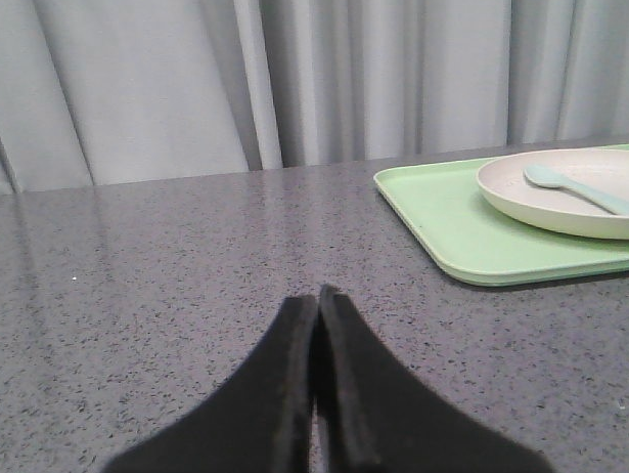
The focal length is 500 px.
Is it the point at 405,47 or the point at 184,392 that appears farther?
the point at 405,47

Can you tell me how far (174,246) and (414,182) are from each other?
0.860 ft

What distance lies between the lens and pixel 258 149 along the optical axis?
0.653 meters

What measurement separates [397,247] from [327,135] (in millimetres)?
299

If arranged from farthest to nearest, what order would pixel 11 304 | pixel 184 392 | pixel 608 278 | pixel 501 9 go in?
pixel 501 9
pixel 11 304
pixel 608 278
pixel 184 392

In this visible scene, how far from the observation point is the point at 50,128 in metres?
0.600

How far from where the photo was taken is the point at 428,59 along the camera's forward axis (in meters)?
0.626

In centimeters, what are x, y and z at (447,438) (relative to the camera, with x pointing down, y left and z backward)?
(2.5, -1.6, -6.4)

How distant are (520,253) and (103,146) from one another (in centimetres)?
50.2

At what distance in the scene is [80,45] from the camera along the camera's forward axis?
22.63 inches

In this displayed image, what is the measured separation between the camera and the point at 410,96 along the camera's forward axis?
645 millimetres

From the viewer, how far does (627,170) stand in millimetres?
486

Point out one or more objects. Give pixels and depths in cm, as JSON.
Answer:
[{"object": "tray", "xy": [438, 219], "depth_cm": 44.1}]

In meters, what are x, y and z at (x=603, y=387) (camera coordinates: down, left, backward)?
(0.069, -0.134, -0.237)

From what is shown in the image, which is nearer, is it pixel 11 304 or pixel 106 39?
pixel 11 304

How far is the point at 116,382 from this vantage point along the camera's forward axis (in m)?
0.269

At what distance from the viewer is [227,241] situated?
43.7cm

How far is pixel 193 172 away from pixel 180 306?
344mm
